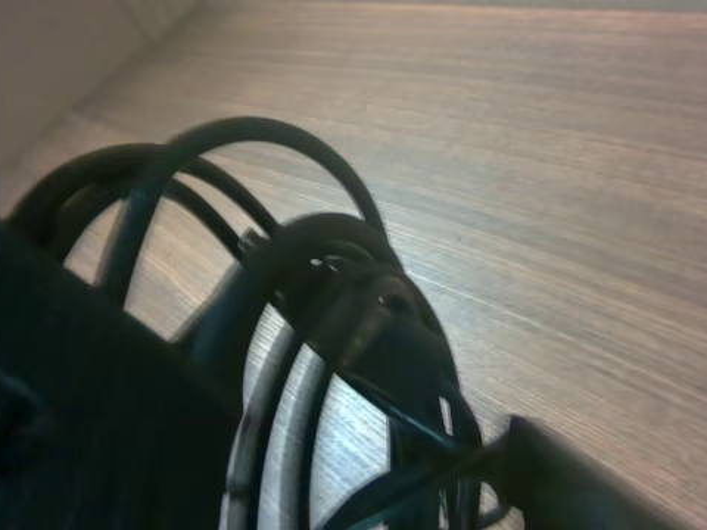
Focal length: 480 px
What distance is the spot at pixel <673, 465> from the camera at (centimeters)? ~19.3 centimeters
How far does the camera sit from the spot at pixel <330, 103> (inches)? ~17.7 inches
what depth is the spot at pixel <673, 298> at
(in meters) ~0.232 meters
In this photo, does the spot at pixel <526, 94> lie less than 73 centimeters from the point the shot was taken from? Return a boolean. true
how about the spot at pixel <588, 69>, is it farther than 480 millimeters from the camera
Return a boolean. false
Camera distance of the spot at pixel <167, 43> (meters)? ~0.712 meters
